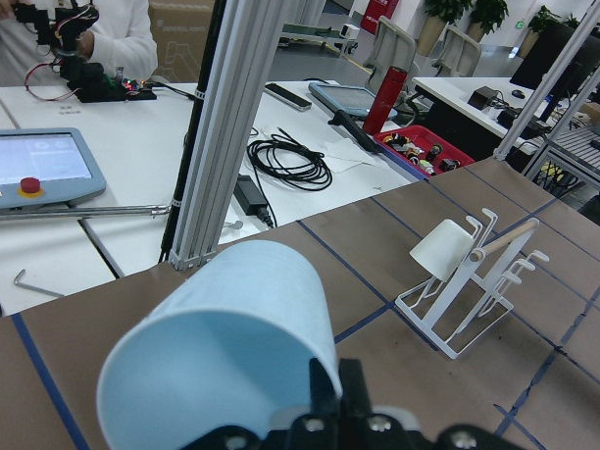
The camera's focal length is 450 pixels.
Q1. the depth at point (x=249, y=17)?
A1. ~18.1 inches

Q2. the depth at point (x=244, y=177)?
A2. ~39.7 inches

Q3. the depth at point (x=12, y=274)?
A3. ~26.1 inches

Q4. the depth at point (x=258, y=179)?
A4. ~42.2 inches

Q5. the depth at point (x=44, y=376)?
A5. ~19.4 inches

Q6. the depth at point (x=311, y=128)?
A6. ~54.7 inches

